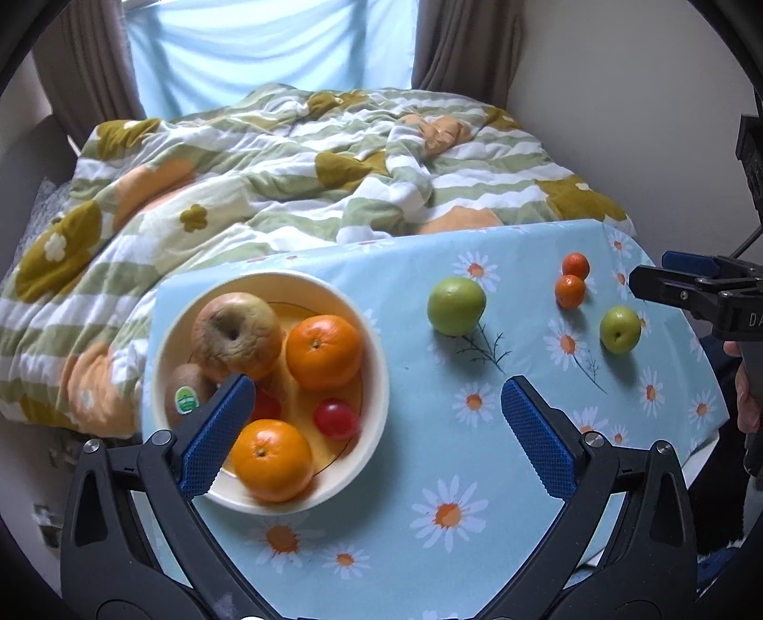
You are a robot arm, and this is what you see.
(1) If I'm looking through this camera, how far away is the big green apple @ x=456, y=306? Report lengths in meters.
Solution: The big green apple @ x=456, y=306 lies at roughly 0.230m from the camera.
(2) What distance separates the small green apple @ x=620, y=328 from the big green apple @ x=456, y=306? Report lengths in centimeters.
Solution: The real-world distance between the small green apple @ x=620, y=328 and the big green apple @ x=456, y=306 is approximately 19.3cm.
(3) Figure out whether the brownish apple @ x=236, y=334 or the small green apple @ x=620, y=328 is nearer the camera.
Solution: Of the small green apple @ x=620, y=328 and the brownish apple @ x=236, y=334, the shallower in depth is the brownish apple.
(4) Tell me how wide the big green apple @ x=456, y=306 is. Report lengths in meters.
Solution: In reality, the big green apple @ x=456, y=306 is 0.048m wide.
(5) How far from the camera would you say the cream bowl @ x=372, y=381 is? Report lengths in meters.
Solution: In this image, the depth of the cream bowl @ x=372, y=381 is roughly 0.212m.
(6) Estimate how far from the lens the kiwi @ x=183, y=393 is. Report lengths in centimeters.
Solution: The camera sees the kiwi @ x=183, y=393 at a depth of 17.6cm.
